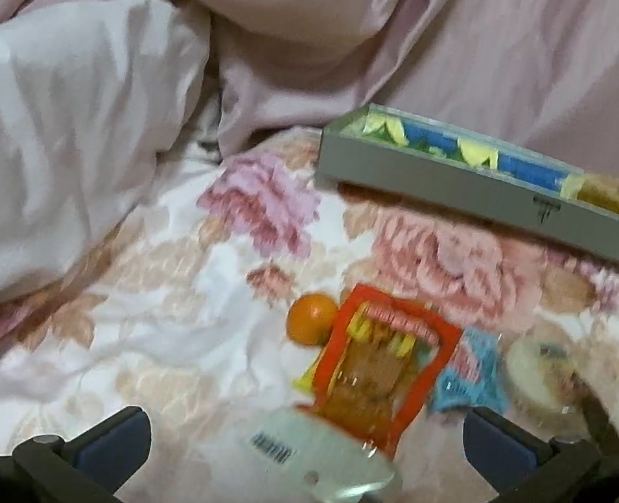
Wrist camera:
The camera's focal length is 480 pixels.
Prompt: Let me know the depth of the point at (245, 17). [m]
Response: around 0.416 m

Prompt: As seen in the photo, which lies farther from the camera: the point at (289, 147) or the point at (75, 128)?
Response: the point at (289, 147)

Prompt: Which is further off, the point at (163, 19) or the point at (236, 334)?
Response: the point at (163, 19)

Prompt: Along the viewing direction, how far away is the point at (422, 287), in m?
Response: around 0.376 m

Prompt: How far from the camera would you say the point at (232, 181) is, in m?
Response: around 0.404 m

